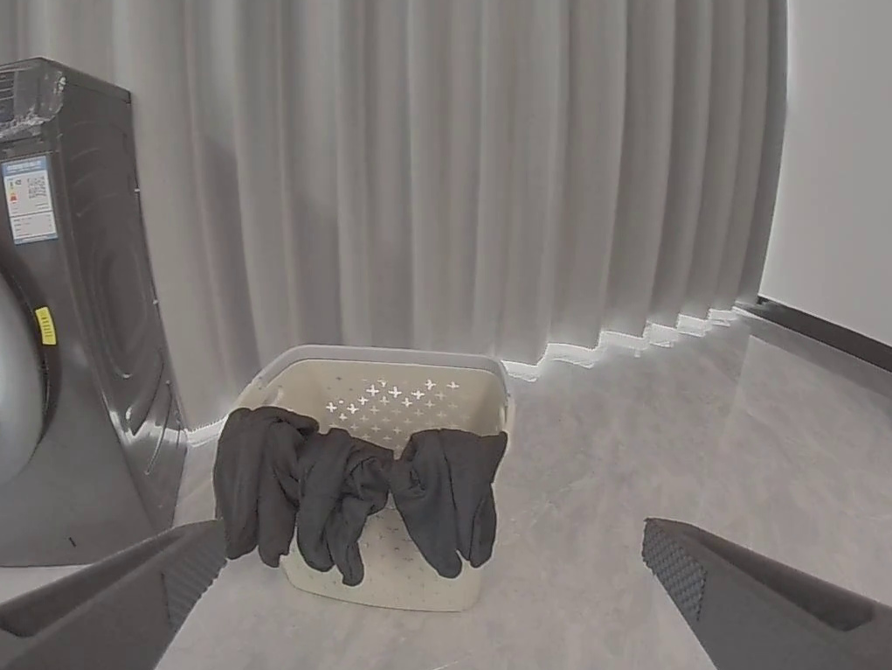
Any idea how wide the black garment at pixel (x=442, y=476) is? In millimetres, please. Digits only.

120

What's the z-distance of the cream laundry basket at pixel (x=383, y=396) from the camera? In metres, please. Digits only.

0.787

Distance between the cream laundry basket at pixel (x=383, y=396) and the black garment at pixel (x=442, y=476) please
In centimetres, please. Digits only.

31.2

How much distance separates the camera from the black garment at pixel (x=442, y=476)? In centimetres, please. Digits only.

49.2

